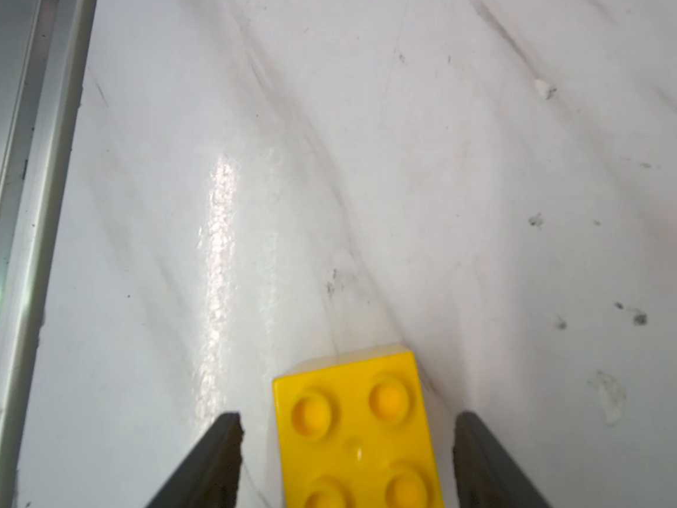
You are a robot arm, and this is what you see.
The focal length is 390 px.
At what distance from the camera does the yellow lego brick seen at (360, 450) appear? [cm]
9 cm
